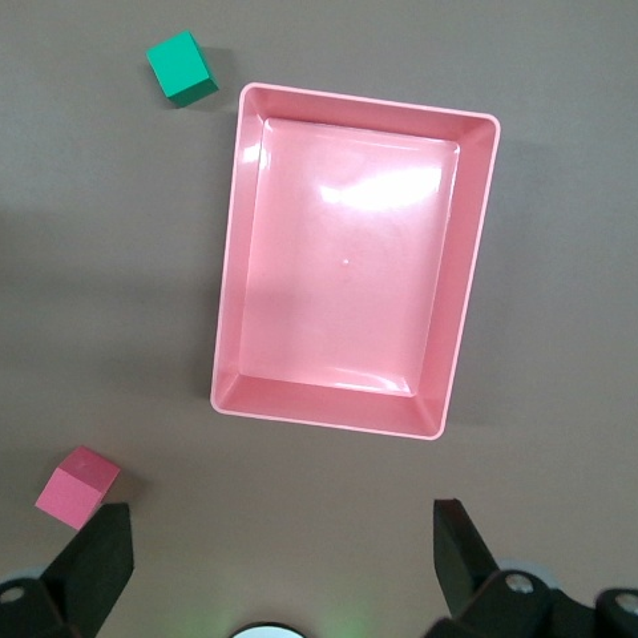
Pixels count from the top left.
Query: In this picture, how far from the camera is the green cube at [178, 63]?
(1) 2.410 m
(2) 5.236 m
(3) 1.109 m
(4) 0.511 m
Result: 4
Query: Give me the width of the green cube at [178, 63], please.
(1) 0.028 m
(2) 0.051 m
(3) 0.015 m
Result: 2
Query: To pick up the pink cube at [81, 479], how wide is it across?
(1) 0.012 m
(2) 0.065 m
(3) 0.036 m
(4) 0.020 m
Result: 2
Query: Let me know the depth of the pink cube at [81, 479].
(1) 0.405 m
(2) 0.600 m
Result: 2
